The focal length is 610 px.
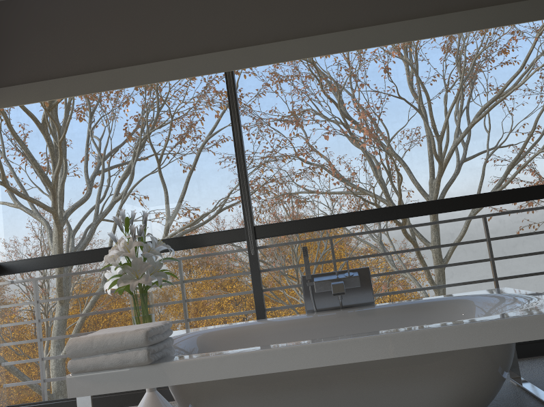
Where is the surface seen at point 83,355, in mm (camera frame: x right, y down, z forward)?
(-685, 553, 2223)

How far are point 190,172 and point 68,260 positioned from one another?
11.5m

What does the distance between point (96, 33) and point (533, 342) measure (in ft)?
12.0

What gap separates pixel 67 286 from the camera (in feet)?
54.9

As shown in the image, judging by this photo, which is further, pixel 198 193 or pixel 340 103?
pixel 340 103

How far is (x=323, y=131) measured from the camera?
6052mm

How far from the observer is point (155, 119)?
712 inches

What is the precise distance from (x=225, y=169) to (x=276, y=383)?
3.98 m

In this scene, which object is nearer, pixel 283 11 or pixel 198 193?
pixel 283 11

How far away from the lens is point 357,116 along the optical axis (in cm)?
607

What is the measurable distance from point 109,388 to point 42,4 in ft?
10.7

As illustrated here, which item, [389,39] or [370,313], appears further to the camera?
[389,39]

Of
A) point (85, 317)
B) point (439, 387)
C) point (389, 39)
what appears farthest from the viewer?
point (85, 317)

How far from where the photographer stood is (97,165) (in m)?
18.7

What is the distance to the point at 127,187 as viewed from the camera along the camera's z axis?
51.9ft

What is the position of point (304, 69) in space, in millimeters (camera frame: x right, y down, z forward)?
(338, -1409, 6328)

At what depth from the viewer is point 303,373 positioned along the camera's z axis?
7.71 ft

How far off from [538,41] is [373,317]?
14.3ft

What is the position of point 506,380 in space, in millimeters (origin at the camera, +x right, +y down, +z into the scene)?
(1291, 975, 3353)

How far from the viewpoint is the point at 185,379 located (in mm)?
2180

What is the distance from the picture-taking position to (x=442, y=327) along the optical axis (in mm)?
2109

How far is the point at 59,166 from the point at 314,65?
7.33 m

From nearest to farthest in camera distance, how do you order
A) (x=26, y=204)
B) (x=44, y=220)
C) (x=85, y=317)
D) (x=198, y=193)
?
1. (x=198, y=193)
2. (x=26, y=204)
3. (x=85, y=317)
4. (x=44, y=220)
